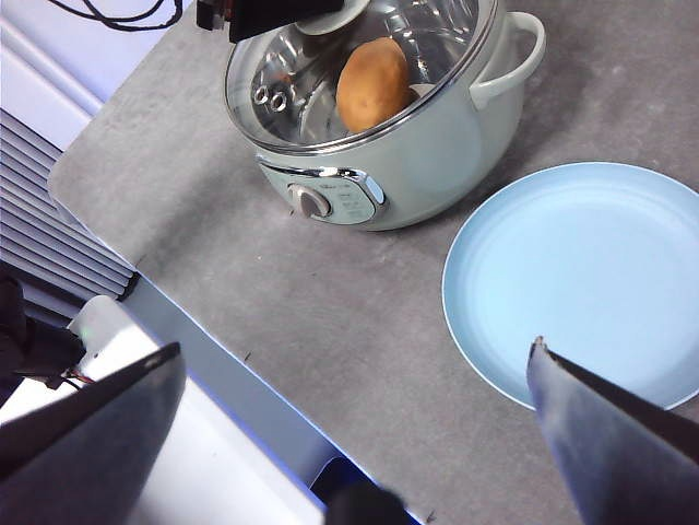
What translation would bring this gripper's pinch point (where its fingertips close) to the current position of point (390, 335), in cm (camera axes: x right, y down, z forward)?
(2.8, 3.8, 28.7)

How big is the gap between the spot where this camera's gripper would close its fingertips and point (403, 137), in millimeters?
247

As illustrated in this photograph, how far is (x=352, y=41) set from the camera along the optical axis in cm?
48.8

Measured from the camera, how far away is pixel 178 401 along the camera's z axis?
0.409 ft

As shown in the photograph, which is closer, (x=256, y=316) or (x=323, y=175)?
(x=323, y=175)

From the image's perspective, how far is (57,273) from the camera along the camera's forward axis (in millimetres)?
1497

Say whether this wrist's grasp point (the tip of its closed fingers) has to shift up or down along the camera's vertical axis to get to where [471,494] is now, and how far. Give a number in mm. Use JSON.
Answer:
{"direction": "down", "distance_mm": 136}

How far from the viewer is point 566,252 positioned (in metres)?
0.39

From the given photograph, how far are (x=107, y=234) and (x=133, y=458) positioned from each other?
0.61 metres

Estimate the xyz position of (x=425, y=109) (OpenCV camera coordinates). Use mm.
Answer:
(46, -104, 340)

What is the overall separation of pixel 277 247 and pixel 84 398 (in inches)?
16.71

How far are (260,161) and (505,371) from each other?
255 mm

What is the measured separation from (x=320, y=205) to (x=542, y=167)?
0.20m

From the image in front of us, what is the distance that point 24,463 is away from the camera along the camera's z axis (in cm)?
7.4

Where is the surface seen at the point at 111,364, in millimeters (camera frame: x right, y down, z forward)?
(-261, 110, 525)

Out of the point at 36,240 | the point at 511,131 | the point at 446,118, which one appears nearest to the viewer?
the point at 446,118

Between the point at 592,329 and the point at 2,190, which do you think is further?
the point at 2,190

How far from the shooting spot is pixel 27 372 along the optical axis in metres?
0.49

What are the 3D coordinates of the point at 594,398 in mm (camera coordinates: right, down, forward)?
(49, 29, 102)

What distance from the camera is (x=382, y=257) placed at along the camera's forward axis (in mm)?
459

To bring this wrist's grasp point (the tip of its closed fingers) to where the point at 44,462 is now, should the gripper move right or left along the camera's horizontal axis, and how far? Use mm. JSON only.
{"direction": "left", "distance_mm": 50}

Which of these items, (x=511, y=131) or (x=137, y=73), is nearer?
(x=511, y=131)

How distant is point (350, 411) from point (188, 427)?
0.16m

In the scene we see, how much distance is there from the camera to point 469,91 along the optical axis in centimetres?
35.0

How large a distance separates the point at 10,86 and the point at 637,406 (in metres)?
1.53

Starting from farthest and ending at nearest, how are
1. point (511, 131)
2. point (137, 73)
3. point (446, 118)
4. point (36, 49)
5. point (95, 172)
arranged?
point (36, 49) → point (137, 73) → point (95, 172) → point (511, 131) → point (446, 118)

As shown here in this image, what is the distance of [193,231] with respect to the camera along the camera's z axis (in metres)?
0.58
